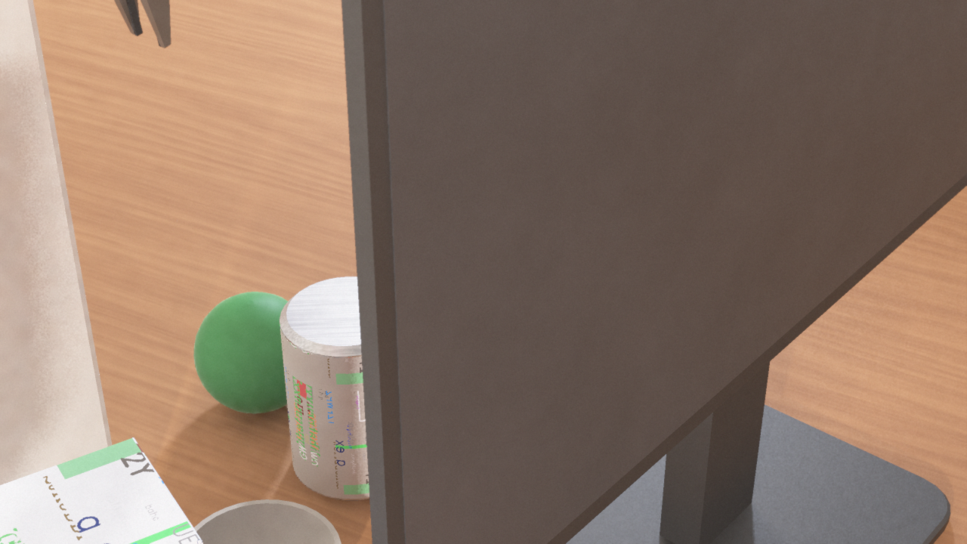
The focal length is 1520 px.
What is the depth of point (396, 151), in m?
0.470
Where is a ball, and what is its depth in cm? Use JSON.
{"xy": [243, 353], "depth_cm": 89.0}
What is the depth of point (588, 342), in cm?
61.3
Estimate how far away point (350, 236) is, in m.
1.105
